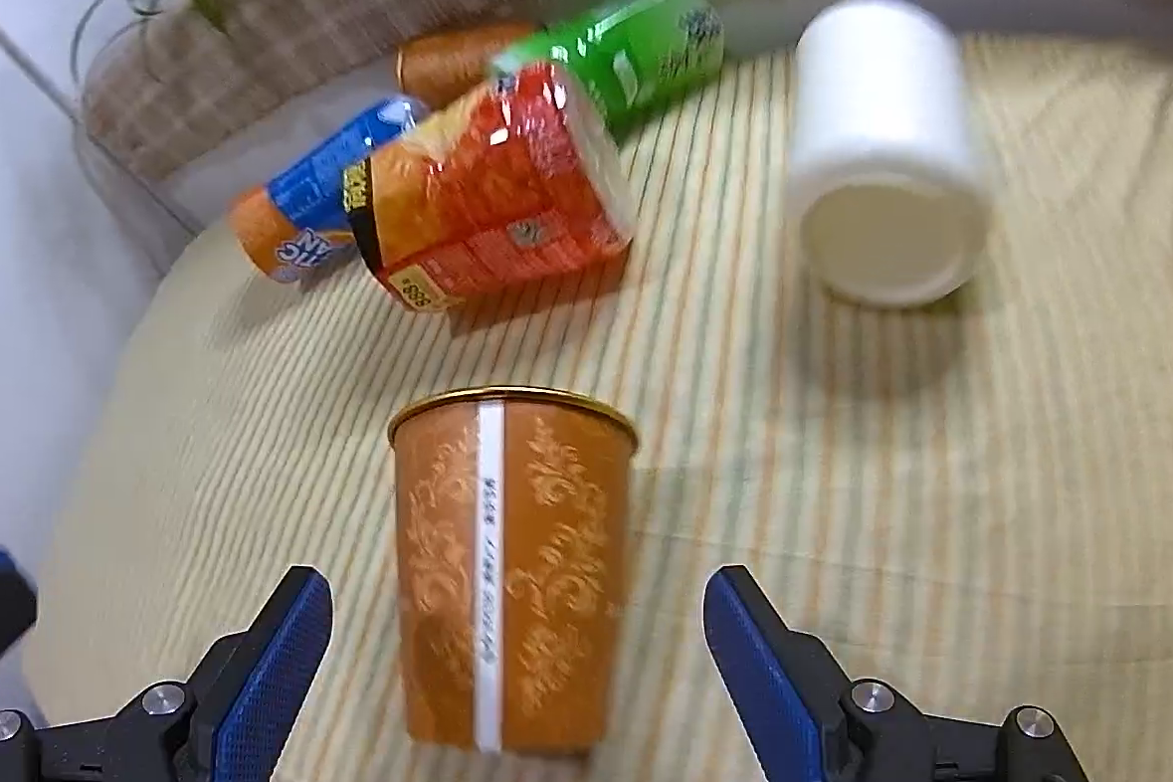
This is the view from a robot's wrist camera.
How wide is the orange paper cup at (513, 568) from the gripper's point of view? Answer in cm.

5.6

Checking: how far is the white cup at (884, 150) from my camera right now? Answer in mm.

132

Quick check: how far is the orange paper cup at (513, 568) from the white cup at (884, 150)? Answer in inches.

5.7

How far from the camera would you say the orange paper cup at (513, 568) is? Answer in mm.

131

